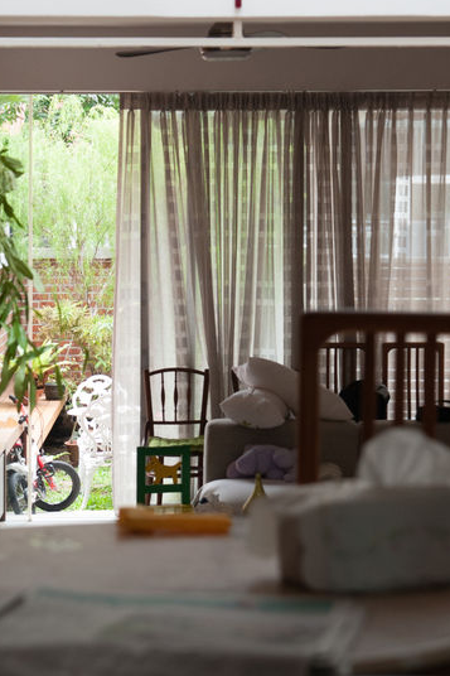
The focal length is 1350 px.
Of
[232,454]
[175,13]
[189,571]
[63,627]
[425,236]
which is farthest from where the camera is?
[425,236]

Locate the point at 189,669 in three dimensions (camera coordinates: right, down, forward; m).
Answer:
(-0.03, 0.31, 1.29)

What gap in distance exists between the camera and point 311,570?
60.0 inches

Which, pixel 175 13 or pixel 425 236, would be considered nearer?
pixel 175 13

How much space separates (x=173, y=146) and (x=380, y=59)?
131 centimetres

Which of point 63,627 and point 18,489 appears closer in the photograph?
point 63,627

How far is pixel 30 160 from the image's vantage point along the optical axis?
7.63 metres

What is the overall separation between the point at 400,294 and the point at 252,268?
876 millimetres

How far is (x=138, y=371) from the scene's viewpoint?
7.88 m

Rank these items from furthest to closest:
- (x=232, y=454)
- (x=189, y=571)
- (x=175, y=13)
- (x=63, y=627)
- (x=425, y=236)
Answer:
(x=425, y=236) → (x=232, y=454) → (x=175, y=13) → (x=189, y=571) → (x=63, y=627)

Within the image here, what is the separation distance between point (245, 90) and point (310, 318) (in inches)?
220

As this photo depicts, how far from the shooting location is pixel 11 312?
17.9ft

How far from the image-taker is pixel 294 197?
25.4ft

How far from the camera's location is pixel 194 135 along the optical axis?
7.72 m

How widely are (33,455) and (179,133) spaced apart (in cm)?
200

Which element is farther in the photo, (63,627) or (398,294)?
(398,294)

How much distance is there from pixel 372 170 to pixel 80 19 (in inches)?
166

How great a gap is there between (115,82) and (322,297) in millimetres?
1706

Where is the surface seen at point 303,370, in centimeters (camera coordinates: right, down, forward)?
(13, 5, 231)

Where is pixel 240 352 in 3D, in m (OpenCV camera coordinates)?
(0.09, 0.08, 7.80)

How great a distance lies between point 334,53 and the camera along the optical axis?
25.1ft

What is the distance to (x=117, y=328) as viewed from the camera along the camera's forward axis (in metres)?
7.82

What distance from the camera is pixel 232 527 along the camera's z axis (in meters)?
2.01
